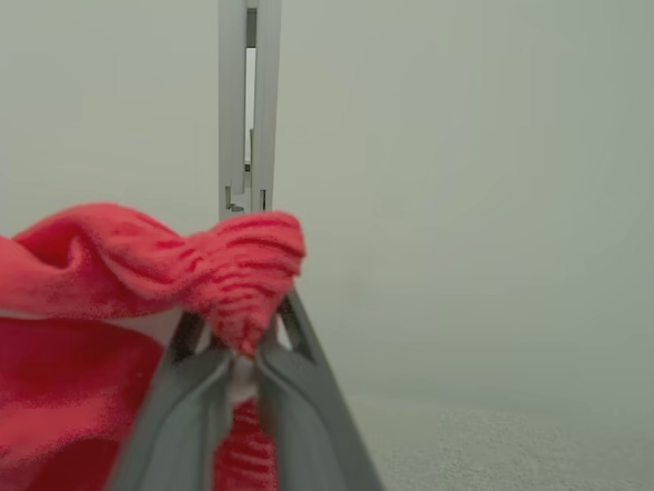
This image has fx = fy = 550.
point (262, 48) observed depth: 28.7 inches.
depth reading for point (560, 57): 28.5 inches.
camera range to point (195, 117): 29.9 inches.
